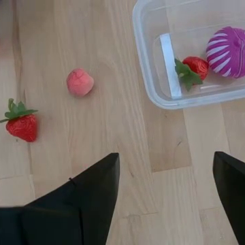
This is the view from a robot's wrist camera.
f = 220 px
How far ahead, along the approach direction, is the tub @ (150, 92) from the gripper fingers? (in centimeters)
Approx. 11.6 cm.
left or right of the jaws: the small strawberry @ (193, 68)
Right, as far as I can tell.
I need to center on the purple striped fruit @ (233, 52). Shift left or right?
Hmm, right.
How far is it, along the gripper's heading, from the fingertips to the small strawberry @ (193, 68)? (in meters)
That'd be 0.150 m.
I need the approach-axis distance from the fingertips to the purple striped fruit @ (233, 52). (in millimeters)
About 143 mm along the axis.
